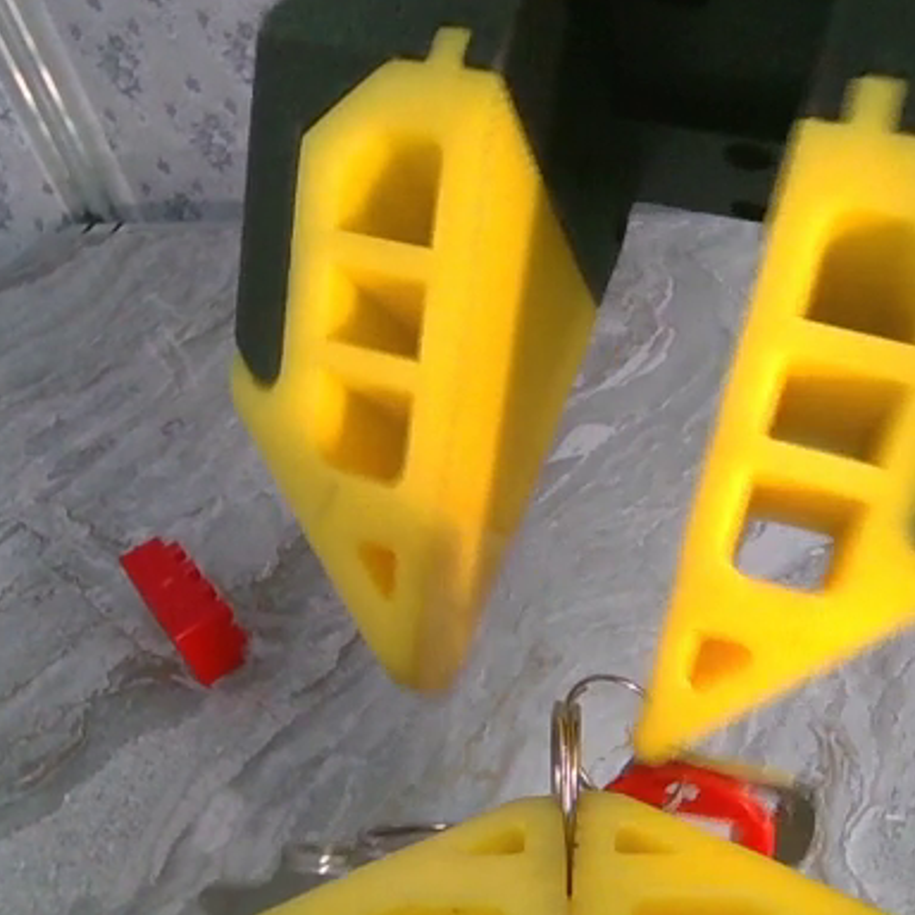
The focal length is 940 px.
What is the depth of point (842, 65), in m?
0.077
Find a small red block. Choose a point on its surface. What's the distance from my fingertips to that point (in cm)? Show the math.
Where the fingertips would meet: pixel (563, 851), depth ~ 9.3 cm
Small red block: pixel (179, 615), depth ~ 36.6 cm
Ahead = object depth - fingertip depth = 36.6 - 9.3 = 27.3 cm
Right of the fingertips ~ -14.7 cm
Down from the fingertips ~ 1.1 cm
Distance = sqrt(ahead**2 + right**2 + down**2) = sqrt(27.3**2 + (-14.7)**2 + 1.1**2) = 31.0 cm
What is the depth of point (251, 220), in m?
0.094
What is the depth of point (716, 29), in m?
0.101
